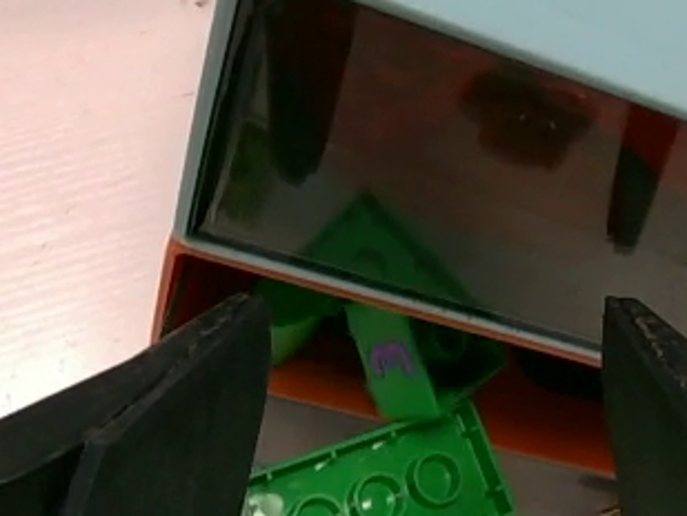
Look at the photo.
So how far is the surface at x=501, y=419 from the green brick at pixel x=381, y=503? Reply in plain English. Around 46 mm, point to point.
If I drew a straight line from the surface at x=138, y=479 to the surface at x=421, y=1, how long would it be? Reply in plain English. My estimate is 62 mm.
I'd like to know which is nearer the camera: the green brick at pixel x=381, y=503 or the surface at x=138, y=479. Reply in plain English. The surface at x=138, y=479 is closer to the camera.
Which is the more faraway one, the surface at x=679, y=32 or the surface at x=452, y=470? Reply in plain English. That would be the surface at x=452, y=470.
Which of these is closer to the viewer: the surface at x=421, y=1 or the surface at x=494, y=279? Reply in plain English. That's the surface at x=421, y=1.
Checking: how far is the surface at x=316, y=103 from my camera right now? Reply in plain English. It's 120 mm away.
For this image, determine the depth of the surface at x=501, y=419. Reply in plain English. Maybe 241 mm.
